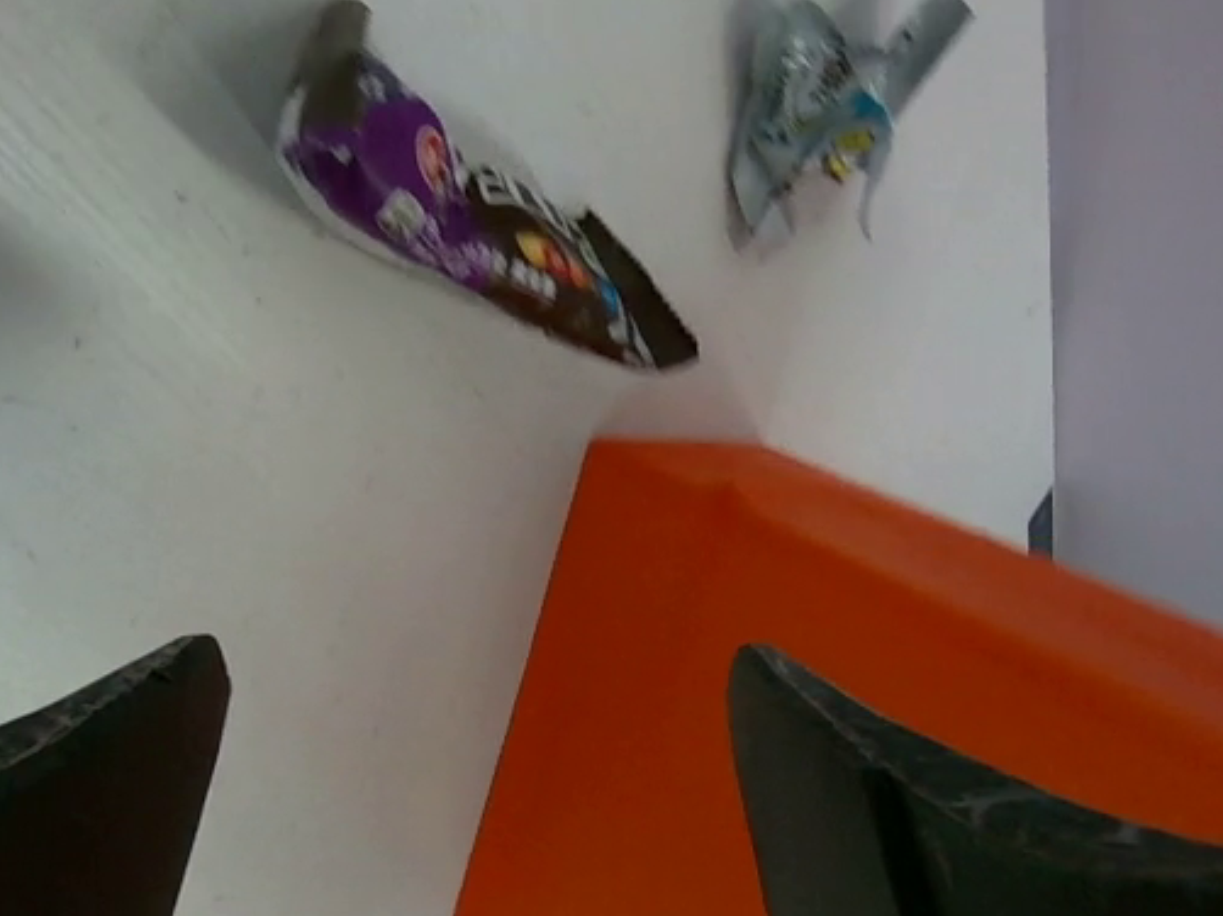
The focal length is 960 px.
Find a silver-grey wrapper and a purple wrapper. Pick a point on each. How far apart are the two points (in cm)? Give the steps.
Silver-grey wrapper: pixel (817, 105), depth ≈ 30.3 cm
Purple wrapper: pixel (476, 210), depth ≈ 20.6 cm
Gap in the image plane ≈ 12.6 cm
Depth gap = 30.3 − 20.6 = 9.7 cm
Total distance = √(gap in the image plane² + depth gap²) = √(12.6² + 9.7²) = 15.9 cm
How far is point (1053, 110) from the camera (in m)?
0.45
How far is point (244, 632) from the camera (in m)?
0.26
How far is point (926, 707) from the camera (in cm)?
24.1
